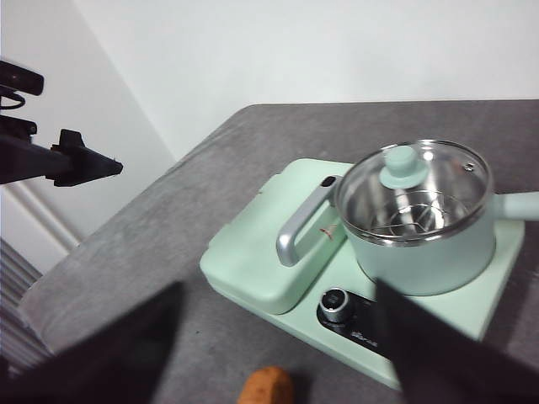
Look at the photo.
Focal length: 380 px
The lid seen at [414, 193] sits on which side of the fingers, left or right? Tell me briefly. The lid seen at [414, 193] lies to the gripper's right.
From the fingertips, how far forward (along the gripper axis) is the lid seen at [414, 193] (cm)? Use a full sentence. Counting only the direction the gripper points, the lid seen at [414, 193] is ahead of the jaw tips by 27 cm.
